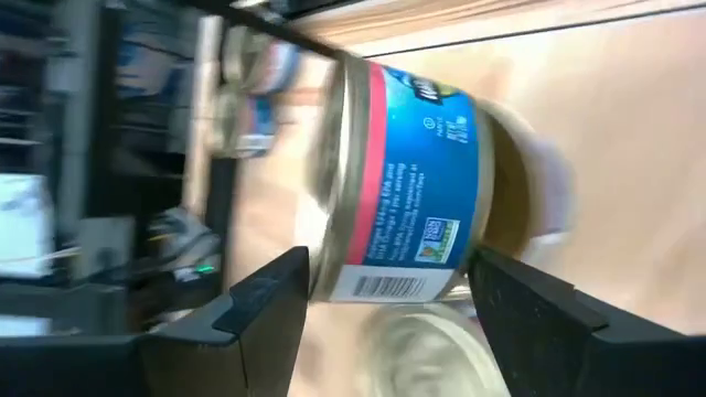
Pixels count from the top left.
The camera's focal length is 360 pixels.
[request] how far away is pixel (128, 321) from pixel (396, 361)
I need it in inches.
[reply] Looks like 12.8 inches.
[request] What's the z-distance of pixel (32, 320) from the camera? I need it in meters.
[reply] Depth: 0.399 meters.
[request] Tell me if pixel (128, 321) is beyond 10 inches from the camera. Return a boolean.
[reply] true
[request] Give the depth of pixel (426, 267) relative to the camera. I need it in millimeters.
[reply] Pixel (426, 267) sits about 101 millimeters away.
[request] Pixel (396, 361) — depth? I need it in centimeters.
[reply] Roughly 27.1 centimeters.
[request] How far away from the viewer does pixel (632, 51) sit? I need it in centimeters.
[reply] It's roughly 17.5 centimeters from the lens.
